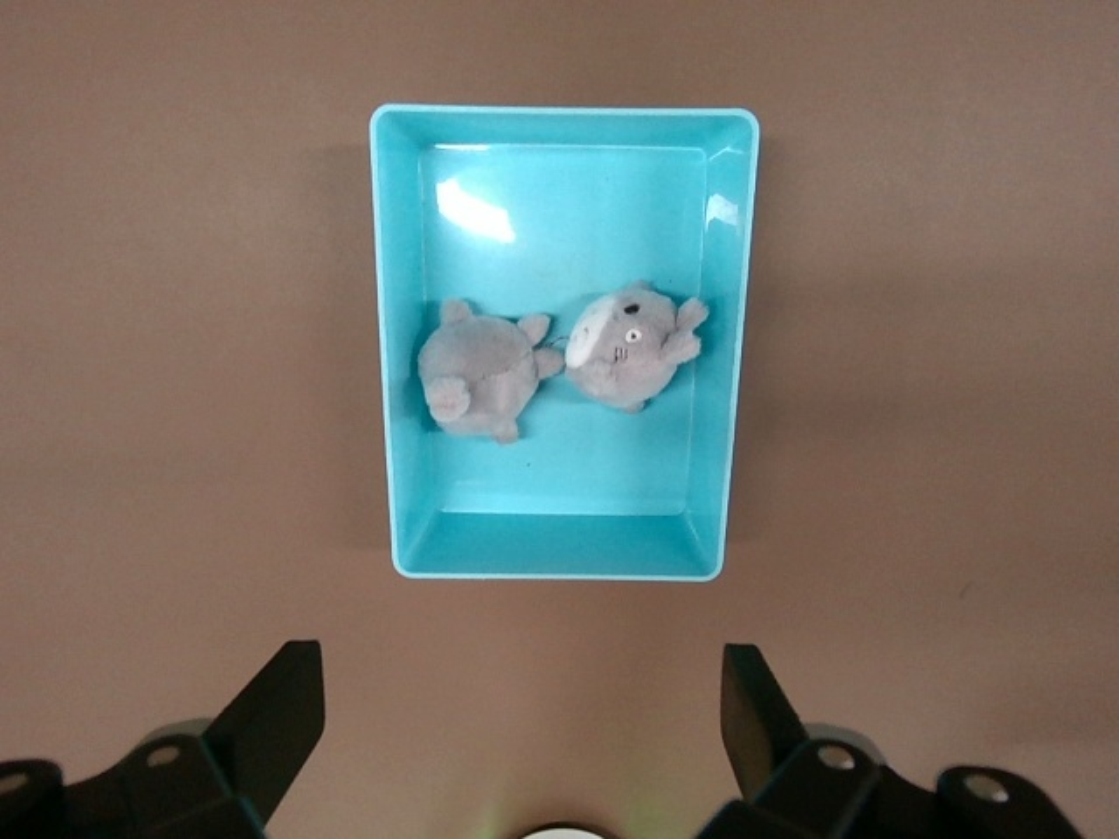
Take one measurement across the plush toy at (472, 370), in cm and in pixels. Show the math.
Real span ≈ 9.0 cm
Edge pixels: (418, 361), (537, 381)
Span in pixels = √((537 - 418)² + (381 - 361)²) = 121 px
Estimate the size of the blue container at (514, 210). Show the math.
Real span ≈ 32.0 cm
Edge pixels: (560, 577), (565, 108)
Span in pixels = √((565 - 560)² + (577 - 108)²) = 469 px
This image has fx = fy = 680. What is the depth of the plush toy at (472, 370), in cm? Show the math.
Depth = focal length × real span / span in pixels = 680 × 9.0 / 121 = 50.6 cm
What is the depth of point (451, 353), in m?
0.49
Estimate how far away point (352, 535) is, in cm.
59.5
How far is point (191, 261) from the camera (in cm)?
53.4
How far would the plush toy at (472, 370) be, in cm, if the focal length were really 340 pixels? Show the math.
Depth = focal length × real span / span in pixels = 340 × 9.0 / 121 = 25.3 cm
